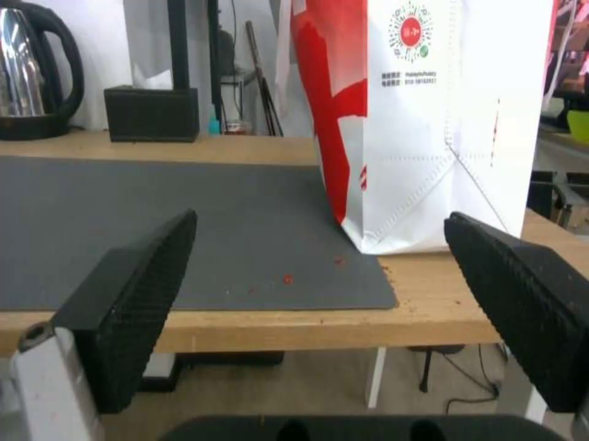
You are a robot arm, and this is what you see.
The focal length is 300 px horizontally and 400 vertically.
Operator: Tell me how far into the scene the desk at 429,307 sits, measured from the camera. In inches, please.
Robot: 11.3
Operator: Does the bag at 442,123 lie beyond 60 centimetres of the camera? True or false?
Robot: false
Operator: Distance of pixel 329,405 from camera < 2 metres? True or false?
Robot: true
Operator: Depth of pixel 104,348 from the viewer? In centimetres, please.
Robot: 6.8
